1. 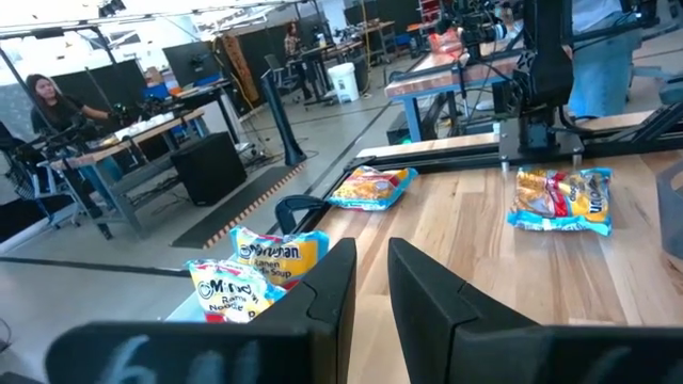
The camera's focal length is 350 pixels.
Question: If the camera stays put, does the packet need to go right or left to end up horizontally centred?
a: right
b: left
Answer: b

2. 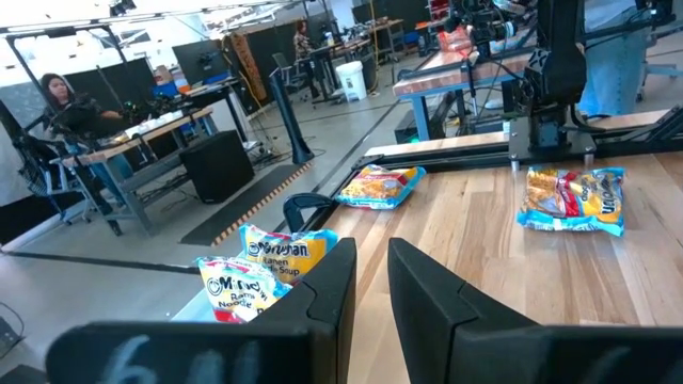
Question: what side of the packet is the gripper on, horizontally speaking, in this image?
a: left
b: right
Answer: a

